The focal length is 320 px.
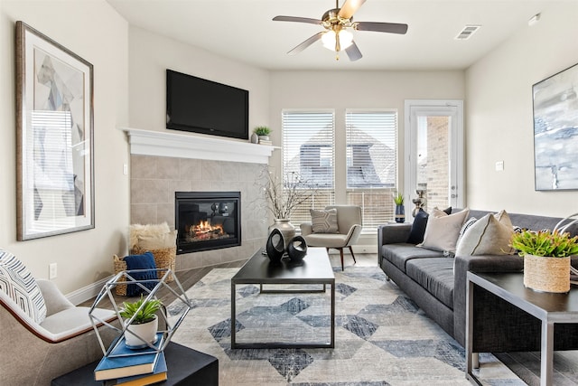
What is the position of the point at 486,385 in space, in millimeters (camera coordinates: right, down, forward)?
(993, 968, 1613)

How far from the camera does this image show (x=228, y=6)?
3.33m

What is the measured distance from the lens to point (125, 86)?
3629mm

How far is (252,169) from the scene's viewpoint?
486 centimetres

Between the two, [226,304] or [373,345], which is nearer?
[373,345]

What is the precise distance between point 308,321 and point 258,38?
11.0 feet

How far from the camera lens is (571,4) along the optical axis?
300 centimetres

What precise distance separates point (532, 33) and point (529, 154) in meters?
1.31

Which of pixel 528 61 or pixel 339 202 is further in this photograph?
pixel 339 202

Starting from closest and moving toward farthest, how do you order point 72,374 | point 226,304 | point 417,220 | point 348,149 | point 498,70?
point 72,374 < point 226,304 < point 417,220 < point 498,70 < point 348,149

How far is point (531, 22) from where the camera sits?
3.40m

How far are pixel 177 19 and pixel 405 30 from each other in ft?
8.15

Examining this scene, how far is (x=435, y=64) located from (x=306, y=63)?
194 centimetres

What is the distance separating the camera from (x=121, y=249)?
3.54 m

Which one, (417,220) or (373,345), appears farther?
(417,220)

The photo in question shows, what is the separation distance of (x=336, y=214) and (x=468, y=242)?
2.53 m

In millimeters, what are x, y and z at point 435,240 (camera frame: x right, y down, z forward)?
(1394, 455, 3045)

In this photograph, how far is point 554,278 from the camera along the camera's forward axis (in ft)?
4.45

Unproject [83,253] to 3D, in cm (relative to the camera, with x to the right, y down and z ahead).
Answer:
(-188, 56, 294)

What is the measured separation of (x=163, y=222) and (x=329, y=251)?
2.57m

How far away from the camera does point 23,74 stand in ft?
7.33

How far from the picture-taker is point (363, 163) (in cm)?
518

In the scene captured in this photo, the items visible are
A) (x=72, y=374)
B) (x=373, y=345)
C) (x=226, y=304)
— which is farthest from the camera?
(x=226, y=304)
